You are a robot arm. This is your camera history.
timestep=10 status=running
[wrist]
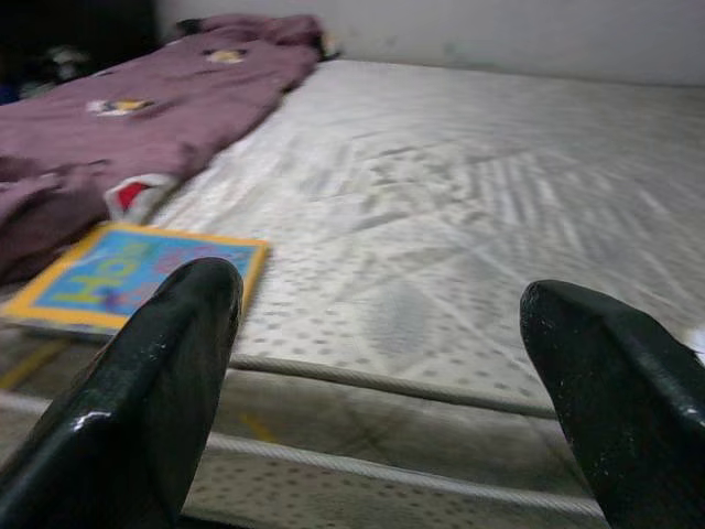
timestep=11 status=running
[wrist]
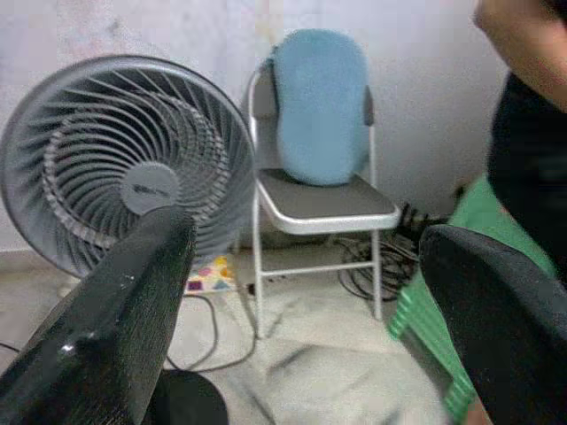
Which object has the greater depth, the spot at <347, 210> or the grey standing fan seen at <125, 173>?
spot at <347, 210>
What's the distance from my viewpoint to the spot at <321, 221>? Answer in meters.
0.871
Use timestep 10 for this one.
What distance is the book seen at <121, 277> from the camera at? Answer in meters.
0.414
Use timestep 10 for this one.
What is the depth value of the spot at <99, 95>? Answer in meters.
0.887
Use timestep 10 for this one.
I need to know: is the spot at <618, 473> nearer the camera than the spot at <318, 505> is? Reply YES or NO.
YES
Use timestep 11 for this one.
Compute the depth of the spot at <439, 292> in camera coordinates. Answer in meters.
0.093
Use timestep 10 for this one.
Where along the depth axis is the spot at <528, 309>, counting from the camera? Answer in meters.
0.100
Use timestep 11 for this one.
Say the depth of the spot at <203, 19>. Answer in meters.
0.956
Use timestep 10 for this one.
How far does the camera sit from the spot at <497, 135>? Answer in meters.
0.853
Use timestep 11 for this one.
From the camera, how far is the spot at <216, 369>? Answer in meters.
0.910
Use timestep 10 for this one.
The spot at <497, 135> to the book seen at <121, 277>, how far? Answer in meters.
0.709
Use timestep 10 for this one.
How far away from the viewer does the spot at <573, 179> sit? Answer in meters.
0.695
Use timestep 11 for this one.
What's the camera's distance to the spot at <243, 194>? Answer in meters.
0.448
